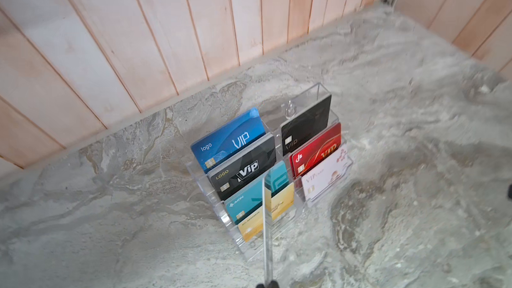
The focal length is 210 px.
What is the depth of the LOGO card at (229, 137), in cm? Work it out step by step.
Actual span ≈ 8.5 cm
Edges: (197, 159), (260, 118)
Span in pixels = √((260 − 197)² + (159 − 118)²) = 75 px
Depth = focal length × actual span ÷ span in pixels = 210 × 8.5 ÷ 75 = 23.8 cm
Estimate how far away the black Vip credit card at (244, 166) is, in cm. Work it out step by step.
Actual span ≈ 8.5 cm
Edges: (213, 188), (274, 147)
Span in pixels = √((274 − 213)² + (188 − 147)²) = 73 px
Depth = focal length × actual span ÷ span in pixels = 210 × 8.5 ÷ 73 = 24.5 cm
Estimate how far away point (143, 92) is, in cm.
39.5
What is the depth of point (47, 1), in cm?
25.7
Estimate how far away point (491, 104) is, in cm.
41.5
